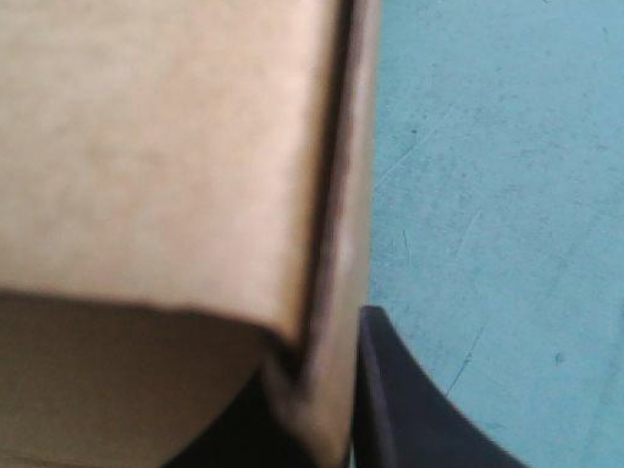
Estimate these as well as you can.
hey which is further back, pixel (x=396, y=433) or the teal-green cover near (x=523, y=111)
The teal-green cover near (x=523, y=111) lies farther out.
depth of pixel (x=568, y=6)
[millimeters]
312 millimeters, roughly.
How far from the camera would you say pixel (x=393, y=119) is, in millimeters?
287 millimeters or so.
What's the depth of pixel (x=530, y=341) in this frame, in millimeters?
Close to 251 millimeters.
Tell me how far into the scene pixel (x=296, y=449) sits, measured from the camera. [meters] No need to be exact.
0.08 meters, roughly.
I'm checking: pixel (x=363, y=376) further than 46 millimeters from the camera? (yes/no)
yes
